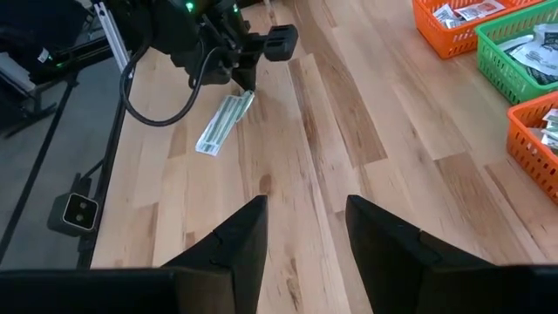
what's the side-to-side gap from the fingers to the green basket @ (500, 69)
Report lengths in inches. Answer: Just about 9.2 inches to the right.
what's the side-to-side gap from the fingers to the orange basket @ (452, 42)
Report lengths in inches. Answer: Just about 8.0 inches to the right.
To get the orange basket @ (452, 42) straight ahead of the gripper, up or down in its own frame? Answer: Go up.
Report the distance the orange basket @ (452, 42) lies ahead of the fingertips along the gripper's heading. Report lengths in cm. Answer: 29.1 centimeters from the fingertips.
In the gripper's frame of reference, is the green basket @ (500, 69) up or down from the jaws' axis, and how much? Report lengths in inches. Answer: You'd move 1.5 inches up.
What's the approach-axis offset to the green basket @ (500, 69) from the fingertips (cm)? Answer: About 23.5 centimeters along the axis.
